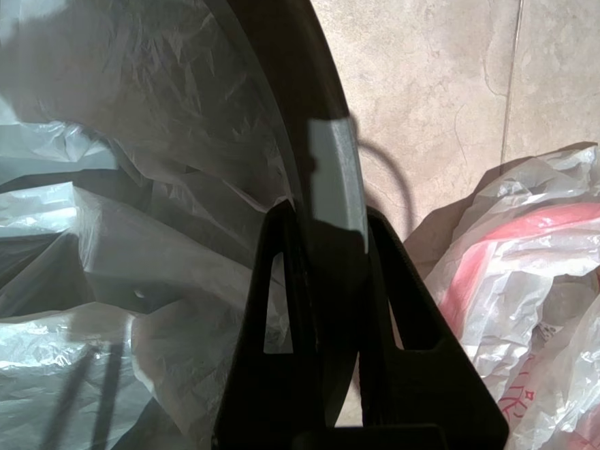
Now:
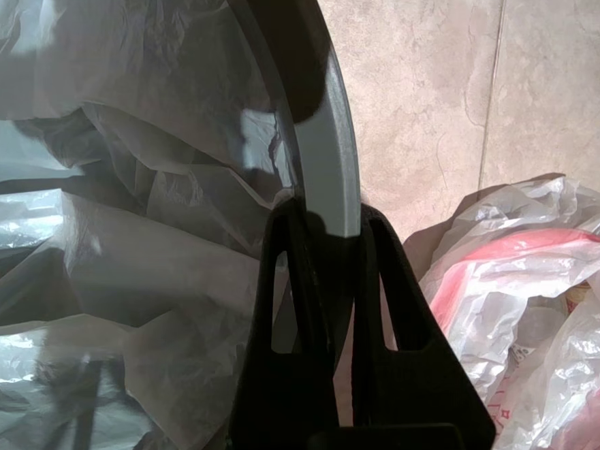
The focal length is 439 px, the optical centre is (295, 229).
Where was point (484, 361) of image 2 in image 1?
[506, 342]
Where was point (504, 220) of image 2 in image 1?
[528, 195]
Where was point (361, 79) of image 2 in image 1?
[371, 53]
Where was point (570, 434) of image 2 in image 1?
[597, 418]
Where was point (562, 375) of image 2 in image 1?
[588, 358]
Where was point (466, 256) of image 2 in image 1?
[487, 235]
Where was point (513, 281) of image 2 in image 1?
[538, 260]
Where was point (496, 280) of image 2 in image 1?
[519, 259]
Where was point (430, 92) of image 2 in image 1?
[445, 62]
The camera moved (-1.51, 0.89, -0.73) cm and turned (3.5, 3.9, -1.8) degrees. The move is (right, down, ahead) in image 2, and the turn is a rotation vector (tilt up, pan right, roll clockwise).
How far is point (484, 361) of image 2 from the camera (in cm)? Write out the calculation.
Match in image 1: (506, 342)
Lens distortion: small
Corrected for the turn = (506, 342) rotated by (-3.5, -3.9, 1.8) degrees = (470, 373)
Shift in x = 470 - 484 = -14 px
Pixels from centre = 470 - 295 = 175 px
Depth = (focal length × move right - pixels from centre × move ahead) / shift = (439 × (-1.51) - 175 × (-0.73)) / (-14) = (-662.89 - (-127.75)) / (-14) = -535.14 / (-14) = 38.2 cm
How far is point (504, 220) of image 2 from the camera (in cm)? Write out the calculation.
Match in image 1: (528, 195)
Lens distortion: small
Corrected for the turn = (528, 195) rotated by (-3.5, -3.9, 1.8) degrees = (491, 229)
Shift in x = 491 - 504 = -13 px
Pixels from centre = 491 - 295 = 196 px
Depth = (focal length × move right - pixels from centre × move ahead) / shift = (439 × (-1.51) - 196 × (-0.73)) / (-13) = (-662.89 - (-143.08)) / (-13) = -519.81 / (-13) = 40.0 cm
